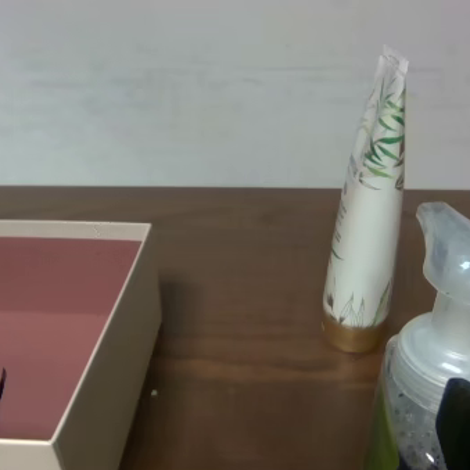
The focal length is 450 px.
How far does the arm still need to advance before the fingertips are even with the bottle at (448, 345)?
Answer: approx. 2.4 inches
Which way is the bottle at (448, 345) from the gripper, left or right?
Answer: right
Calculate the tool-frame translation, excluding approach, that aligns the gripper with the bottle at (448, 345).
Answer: right: 3.3 inches; down: 1.1 inches
